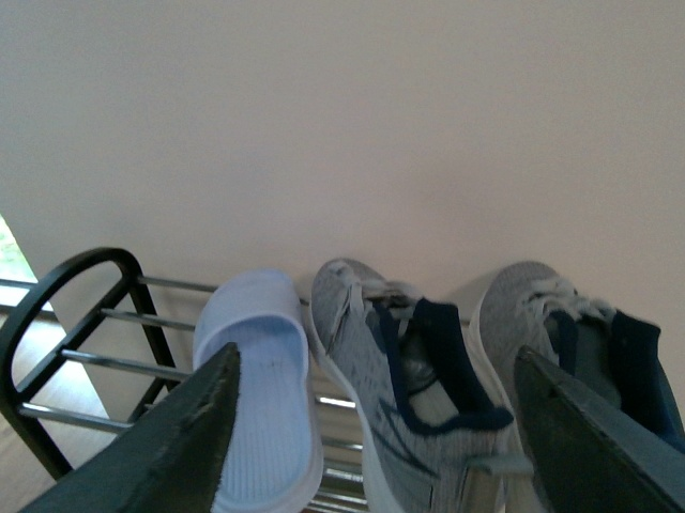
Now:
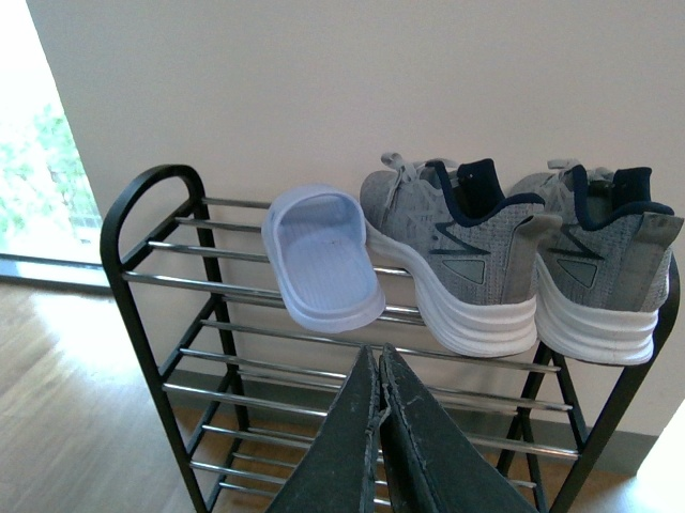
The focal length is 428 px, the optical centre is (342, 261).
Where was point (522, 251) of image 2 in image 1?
[482, 482]
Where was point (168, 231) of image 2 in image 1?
[90, 329]
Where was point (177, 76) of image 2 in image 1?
[99, 143]
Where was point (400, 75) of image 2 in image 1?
[360, 150]
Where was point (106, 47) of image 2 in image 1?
[14, 109]
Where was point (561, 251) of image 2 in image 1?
hidden
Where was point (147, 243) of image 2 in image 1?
[58, 353]
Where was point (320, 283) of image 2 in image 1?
[246, 439]
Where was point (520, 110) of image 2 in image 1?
[504, 193]
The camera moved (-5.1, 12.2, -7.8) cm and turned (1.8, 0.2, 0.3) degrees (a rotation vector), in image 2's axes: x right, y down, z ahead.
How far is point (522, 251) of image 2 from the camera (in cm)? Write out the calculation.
In image 1: (482, 482)
Lens distortion: small
Corrected for the turn = (482, 482) rotated by (-1.8, -0.2, -0.3) degrees = (484, 498)
Disparity in y = 498 − 251 = 247 px
Pixels from centre = 498 − 261 = 237 px
Depth = (focal length × move down − pixels from centre × move ahead) / disparity = (428 × 12.2 − 237 × (-7.8)) / 247 = (5221.6 − (-1848.6)) / 247 = 7070.2 / 247 = 28.6 cm
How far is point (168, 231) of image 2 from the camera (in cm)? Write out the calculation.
In image 1: (90, 329)
Lens distortion: small
Corrected for the turn = (90, 329) rotated by (-1.8, -0.2, -0.3) degrees = (87, 344)
Disparity in y = 344 − 231 = 113 px
Pixels from centre = 344 − 261 = 83 px
Depth = (focal length × move down − pixels from centre × move ahead) / disparity = (428 × 12.2 − 83 × (-7.8)) / 113 = (5221.6 − (-647.4)) / 113 = 5869 / 113 = 51.9 cm
